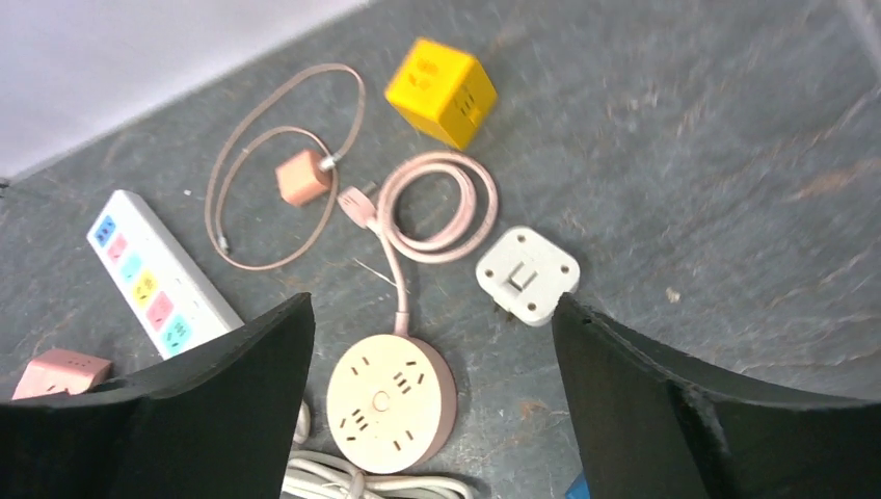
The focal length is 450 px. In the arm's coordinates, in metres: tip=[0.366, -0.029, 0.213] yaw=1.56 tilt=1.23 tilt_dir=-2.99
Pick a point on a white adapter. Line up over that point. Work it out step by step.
White adapter: at (527, 270)
Where the gripper would land: (550, 351)
Offset right in the image: about -0.008 m
Offset up in the image: about 0.055 m
Image right, in the arm's axes = (cos(yaw), sin(yaw)) = (cos(1.56), sin(1.56)) = (0.011, 1.000)
Image up, in the arm's axes = (-sin(yaw), cos(yaw)) = (-1.000, 0.011)
Move = offset right * image right + offset up * image up = -0.008 * (0.011, 1.000) + 0.055 * (-1.000, 0.011) = (-0.055, -0.007) m
New position = tip + move = (0.366, -0.029) + (-0.055, -0.007) = (0.311, -0.036) m
Distance to move = sqrt((-0.055)^2 + (-0.007)^2) = 0.055 m
Lined up to begin with (within 0.02 m)? 0.055 >= 0.02, so no
